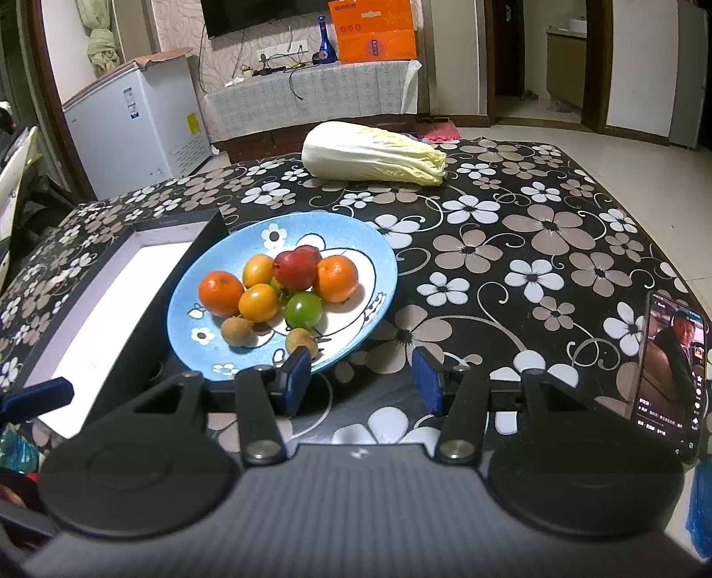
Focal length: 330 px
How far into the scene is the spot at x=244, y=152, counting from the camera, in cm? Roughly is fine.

About 187 centimetres.

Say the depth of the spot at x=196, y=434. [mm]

About 55 millimetres.

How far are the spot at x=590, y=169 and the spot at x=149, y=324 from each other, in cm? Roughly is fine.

About 200 centimetres.

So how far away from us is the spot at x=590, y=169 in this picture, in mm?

About 1458 millimetres.

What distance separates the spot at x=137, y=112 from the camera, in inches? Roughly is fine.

About 56 inches.

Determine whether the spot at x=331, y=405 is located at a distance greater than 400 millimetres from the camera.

No.

